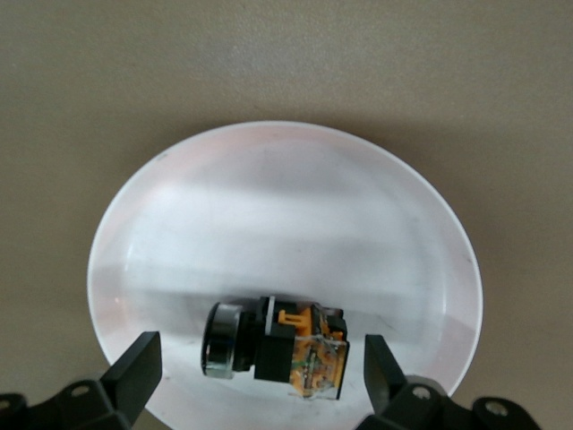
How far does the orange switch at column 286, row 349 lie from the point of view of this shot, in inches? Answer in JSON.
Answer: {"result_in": 6}
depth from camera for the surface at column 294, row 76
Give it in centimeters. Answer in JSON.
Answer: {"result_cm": 15}
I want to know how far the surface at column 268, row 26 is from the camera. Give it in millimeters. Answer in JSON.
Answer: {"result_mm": 144}
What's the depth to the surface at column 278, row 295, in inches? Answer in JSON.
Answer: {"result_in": 7}
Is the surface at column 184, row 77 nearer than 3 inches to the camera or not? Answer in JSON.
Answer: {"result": false}
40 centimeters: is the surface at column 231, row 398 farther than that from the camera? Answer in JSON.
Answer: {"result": false}
